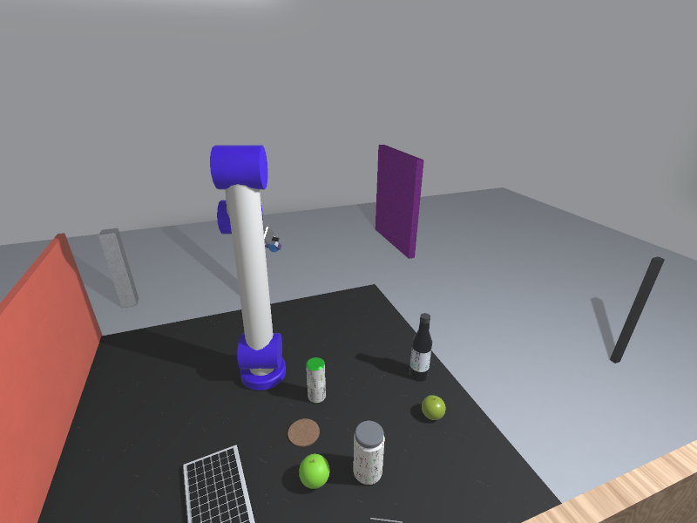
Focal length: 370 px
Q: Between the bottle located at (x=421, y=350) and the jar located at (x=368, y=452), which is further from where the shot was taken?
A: the bottle
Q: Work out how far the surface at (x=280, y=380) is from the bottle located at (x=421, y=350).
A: 44.7 cm
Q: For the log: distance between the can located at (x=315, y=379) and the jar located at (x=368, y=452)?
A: 28.2 cm
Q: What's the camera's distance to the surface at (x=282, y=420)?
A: 104.8 cm
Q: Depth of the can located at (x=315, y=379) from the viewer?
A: 105.7 cm
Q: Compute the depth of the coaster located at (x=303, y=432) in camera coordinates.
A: 100.8 cm
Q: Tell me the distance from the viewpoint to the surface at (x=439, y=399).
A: 104.2 cm
